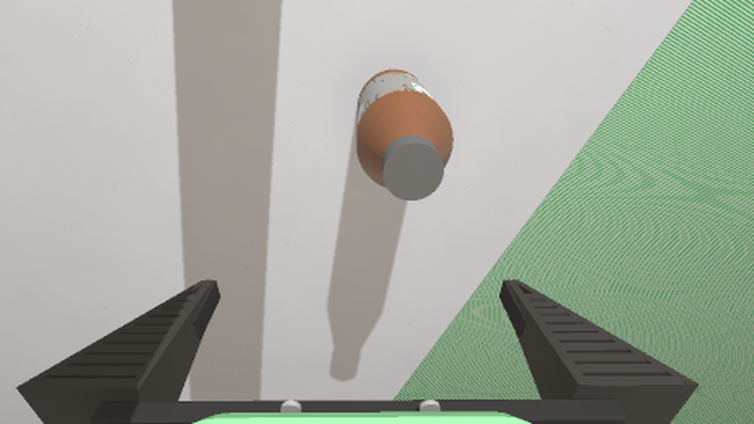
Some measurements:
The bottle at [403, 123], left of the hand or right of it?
Right
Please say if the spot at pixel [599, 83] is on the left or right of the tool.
Right
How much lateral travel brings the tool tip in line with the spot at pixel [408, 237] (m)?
Right by 0.047 m
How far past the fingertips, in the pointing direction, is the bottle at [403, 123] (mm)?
85 mm
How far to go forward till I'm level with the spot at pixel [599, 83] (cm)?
20.0 cm
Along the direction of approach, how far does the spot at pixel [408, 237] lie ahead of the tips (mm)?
199 mm
